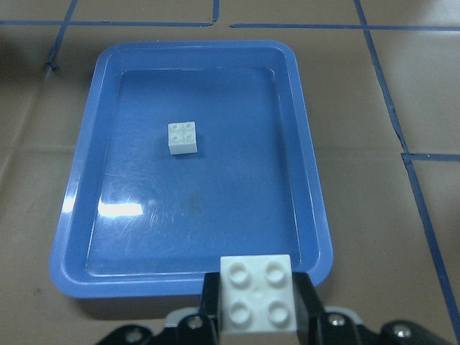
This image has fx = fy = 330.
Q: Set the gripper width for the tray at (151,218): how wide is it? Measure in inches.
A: 10.4 in
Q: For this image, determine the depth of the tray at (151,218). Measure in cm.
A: 36.3 cm
